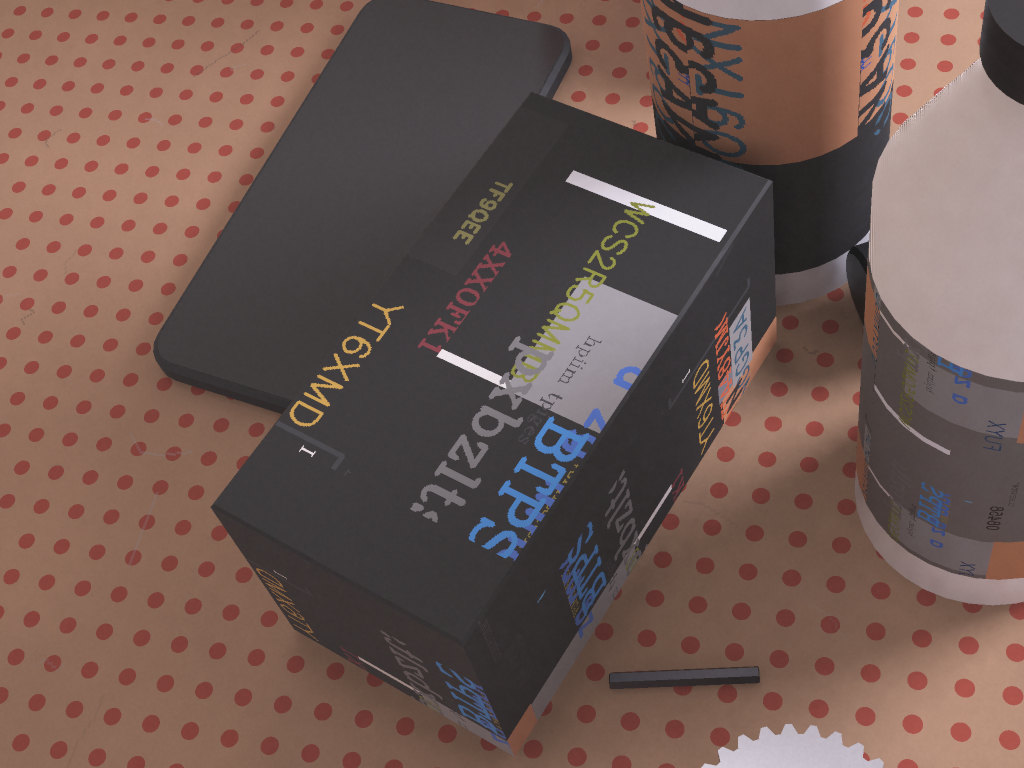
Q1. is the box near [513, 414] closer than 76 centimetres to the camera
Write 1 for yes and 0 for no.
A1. 1

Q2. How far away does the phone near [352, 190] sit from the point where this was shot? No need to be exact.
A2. roughly 48 centimetres

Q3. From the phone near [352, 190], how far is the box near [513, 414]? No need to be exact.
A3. roughly 15 centimetres

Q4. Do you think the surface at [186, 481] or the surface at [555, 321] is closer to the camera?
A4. the surface at [555, 321]

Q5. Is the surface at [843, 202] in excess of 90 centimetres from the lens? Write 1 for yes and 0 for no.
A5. 0

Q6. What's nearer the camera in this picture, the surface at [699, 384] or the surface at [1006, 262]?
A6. the surface at [1006, 262]

